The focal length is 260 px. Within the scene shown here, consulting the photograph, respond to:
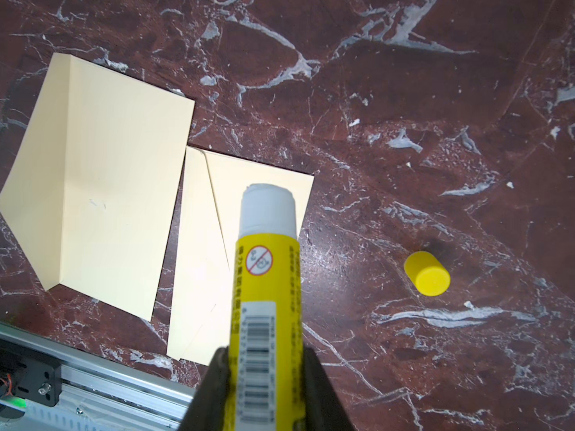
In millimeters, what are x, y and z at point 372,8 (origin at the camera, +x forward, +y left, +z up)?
(183, -57, 131)

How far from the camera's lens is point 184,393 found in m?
0.31

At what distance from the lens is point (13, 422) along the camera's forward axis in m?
0.34

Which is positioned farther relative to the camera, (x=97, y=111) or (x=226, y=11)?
(x=97, y=111)

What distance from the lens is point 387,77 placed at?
196 millimetres

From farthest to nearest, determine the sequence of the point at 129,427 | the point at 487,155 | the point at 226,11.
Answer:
the point at 129,427 > the point at 487,155 > the point at 226,11

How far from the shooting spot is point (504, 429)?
291 mm

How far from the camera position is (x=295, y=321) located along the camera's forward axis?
0.280 feet

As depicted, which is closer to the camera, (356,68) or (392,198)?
(356,68)

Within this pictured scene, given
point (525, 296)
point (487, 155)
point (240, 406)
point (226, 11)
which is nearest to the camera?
point (240, 406)

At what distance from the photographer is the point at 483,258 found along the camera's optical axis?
236mm

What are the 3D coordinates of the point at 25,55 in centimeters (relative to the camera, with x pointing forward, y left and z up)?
(20.0, 22.2, 12.7)

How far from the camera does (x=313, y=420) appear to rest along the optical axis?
2.55 inches

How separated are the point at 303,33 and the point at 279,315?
0.607 feet

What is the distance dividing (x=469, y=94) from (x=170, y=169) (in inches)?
9.32

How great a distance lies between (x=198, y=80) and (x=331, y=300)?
8.47 inches

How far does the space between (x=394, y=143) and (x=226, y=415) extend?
0.653 ft

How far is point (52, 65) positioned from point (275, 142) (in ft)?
0.65

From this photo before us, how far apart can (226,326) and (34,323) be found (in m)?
0.24

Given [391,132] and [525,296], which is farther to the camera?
[525,296]

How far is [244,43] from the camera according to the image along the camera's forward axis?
0.631ft

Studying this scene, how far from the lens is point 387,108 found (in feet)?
0.66

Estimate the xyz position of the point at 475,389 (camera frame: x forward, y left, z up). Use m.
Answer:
(0.278, -0.181, -0.158)
